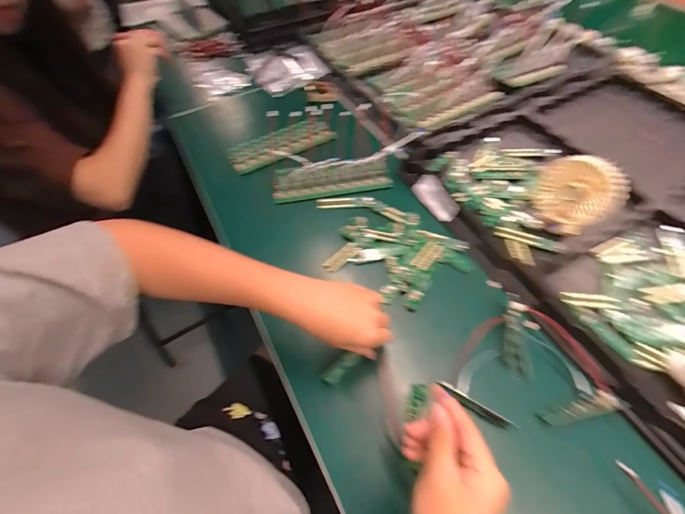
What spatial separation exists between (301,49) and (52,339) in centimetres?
80.3

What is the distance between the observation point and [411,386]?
38.1cm

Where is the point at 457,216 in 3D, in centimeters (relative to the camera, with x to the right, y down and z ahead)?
(17.6, -6.2, 49.2)

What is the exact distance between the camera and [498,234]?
0.476 m

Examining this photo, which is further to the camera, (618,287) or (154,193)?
(154,193)

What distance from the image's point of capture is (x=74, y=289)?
0.259 meters

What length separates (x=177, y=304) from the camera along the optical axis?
1017mm

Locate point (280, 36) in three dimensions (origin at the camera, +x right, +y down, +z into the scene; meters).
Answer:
(-0.160, -0.571, 0.838)

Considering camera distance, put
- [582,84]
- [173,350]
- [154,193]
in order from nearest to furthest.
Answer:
[582,84]
[154,193]
[173,350]

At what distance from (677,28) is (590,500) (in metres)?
1.483

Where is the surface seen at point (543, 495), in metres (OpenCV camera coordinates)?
(0.203, 0.240, 0.325)

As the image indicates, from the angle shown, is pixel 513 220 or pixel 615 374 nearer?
pixel 615 374

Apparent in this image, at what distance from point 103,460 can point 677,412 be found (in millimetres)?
516

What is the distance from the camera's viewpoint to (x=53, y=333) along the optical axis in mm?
248

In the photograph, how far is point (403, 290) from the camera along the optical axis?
1.450 ft

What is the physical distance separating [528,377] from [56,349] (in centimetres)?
45.8

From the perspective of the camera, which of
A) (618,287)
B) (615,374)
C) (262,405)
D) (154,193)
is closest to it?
(615,374)

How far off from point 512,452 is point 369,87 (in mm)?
696

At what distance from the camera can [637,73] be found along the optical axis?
70.1 centimetres

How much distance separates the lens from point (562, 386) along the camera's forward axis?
14.01 inches

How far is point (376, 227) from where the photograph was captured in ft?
1.664

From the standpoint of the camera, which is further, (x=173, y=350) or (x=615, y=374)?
(x=173, y=350)

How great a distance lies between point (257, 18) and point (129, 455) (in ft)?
2.925
